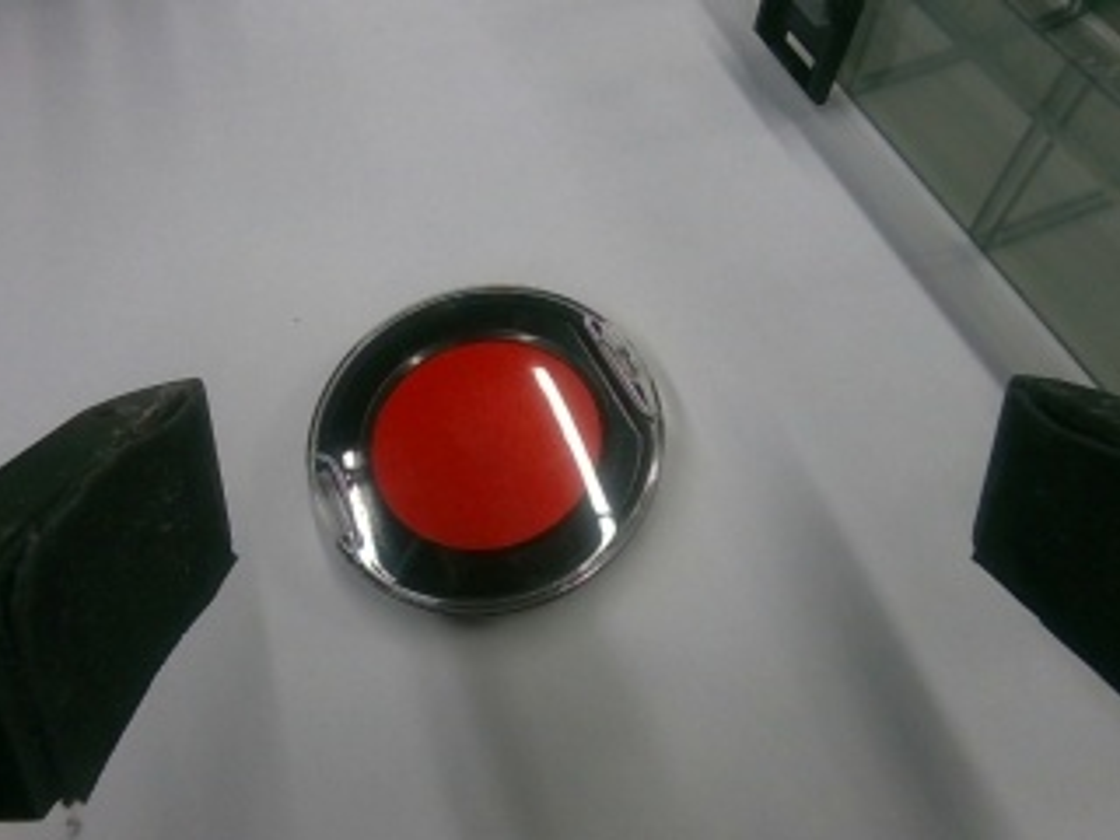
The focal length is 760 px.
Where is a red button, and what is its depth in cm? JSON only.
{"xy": [488, 439], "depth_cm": 13.4}
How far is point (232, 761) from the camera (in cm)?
11.8
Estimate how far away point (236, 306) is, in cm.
16.0
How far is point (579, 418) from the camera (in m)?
0.134
